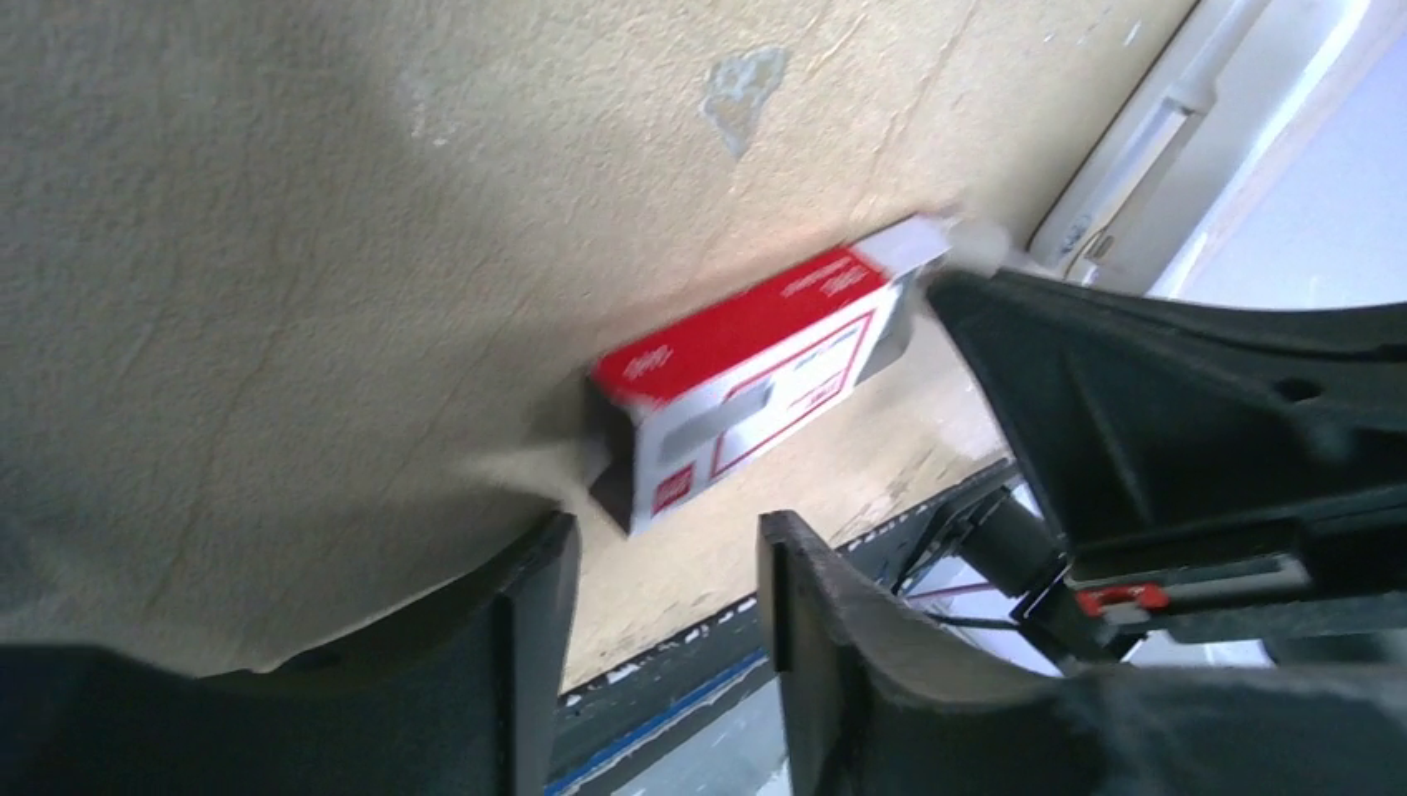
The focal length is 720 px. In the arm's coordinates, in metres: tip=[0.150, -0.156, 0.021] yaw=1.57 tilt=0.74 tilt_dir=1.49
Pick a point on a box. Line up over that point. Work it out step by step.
Box: pixel (705, 390)
Where the gripper would land: (626, 474)
Offset right in the image ≈ 0.008 m
Offset up in the image ≈ 0.037 m
Image right, in the arm's axes = (cos(yaw), sin(yaw)) = (cos(1.57), sin(1.57)) = (0.001, 1.000)
Image up, in the arm's axes = (-sin(yaw), cos(yaw)) = (-1.000, 0.001)
Move = offset right × image right + offset up × image up = 0.008 × (0.001, 1.000) + 0.037 × (-1.000, 0.001) = (-0.037, 0.008) m
New position = tip + move = (0.150, -0.156) + (-0.037, 0.008) = (0.113, -0.148) m
Length of the move = √((-0.037)² + 0.008²) = 0.038 m
Already lined up (within 0.02 m)? 0.038 ≥ 0.02, so no
